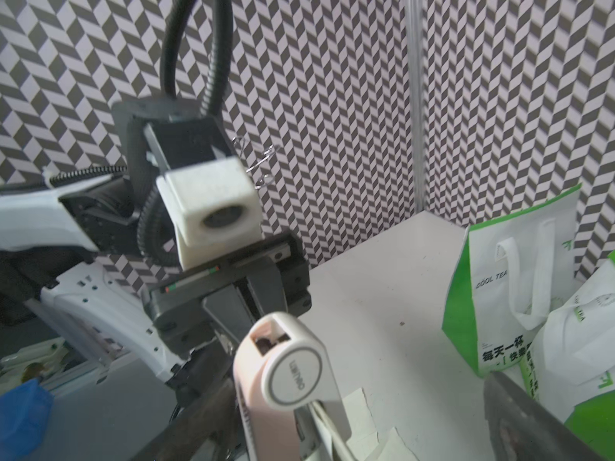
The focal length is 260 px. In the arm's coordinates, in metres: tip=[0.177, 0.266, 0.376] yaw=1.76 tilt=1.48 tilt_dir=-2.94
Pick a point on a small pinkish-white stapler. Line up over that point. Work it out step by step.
Small pinkish-white stapler: at (283, 377)
Going straight down, the gripper lands: below the picture
Error right in the picture ≈ -0.023 m
Error up in the picture ≈ -0.002 m
Picture right, in the arm's axes = (cos(yaw), sin(yaw)) = (cos(1.76), sin(1.76)) = (-0.188, 0.982)
Picture up, in the arm's axes = (-sin(yaw), cos(yaw)) = (-0.982, -0.188)
Move = error right × picture right + error up × picture up = -0.023 × (-0.188, 0.982) + (-0.002) × (-0.982, -0.188) = (0.006, -0.022) m
Goal = tip + move = (0.177, 0.266) + (0.006, -0.022) = (0.183, 0.244) m
Distance to move = √(0.006² + (-0.022)²) = 0.023 m
Already lined up (within 0.02 m)? 0.023 ≥ 0.02, so no
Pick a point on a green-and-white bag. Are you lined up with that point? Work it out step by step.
Green-and-white bag: at (514, 271)
Going straight down, the gripper lands: below the picture
Error right in the picture ≈ 0.225 m
Error up in the picture ≈ 0.248 m
Picture right, in the arm's axes = (cos(yaw), sin(yaw)) = (cos(1.76), sin(1.76)) = (-0.188, 0.982)
Picture up, in the arm's axes = (-sin(yaw), cos(yaw)) = (-0.982, -0.188)
Move = error right × picture right + error up × picture up = 0.225 × (-0.188, 0.982) + 0.248 × (-0.982, -0.188) = (-0.286, 0.174) m
Goal = tip + move = (0.177, 0.266) + (-0.286, 0.174) = (-0.109, 0.440) m
Distance to move = √((-0.286)² + 0.174²) = 0.335 m
Lined up (within 0.02 m)? 0.335 ≥ 0.02, so no
